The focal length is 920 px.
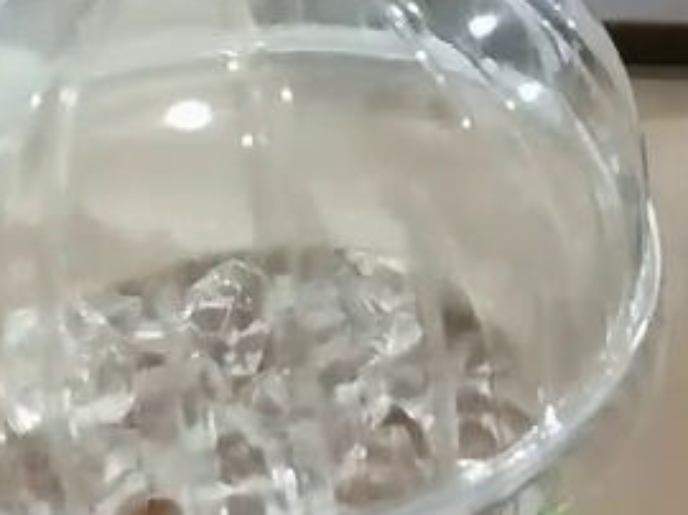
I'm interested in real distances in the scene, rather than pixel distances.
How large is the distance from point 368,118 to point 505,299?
0.021 m

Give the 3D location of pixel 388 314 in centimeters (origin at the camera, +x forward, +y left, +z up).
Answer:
(8.3, -0.4, -0.5)

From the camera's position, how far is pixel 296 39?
87mm

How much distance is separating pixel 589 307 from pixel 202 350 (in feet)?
0.125

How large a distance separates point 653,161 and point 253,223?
0.992 ft

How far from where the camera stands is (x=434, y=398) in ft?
0.273

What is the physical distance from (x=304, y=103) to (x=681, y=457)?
0.199 meters

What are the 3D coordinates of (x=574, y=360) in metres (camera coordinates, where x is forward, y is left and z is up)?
(0.089, -0.023, -0.010)

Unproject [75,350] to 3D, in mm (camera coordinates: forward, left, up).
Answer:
(81, 24, -9)

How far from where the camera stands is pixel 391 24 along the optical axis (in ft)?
0.293

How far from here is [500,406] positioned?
85mm

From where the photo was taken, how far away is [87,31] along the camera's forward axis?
8.6cm

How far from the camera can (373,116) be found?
0.086m

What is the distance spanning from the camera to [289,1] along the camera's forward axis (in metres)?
0.088

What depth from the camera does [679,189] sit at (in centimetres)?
33.9

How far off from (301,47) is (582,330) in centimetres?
3.9

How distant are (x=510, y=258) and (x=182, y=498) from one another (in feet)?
0.124

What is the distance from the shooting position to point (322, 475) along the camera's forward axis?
0.080 m
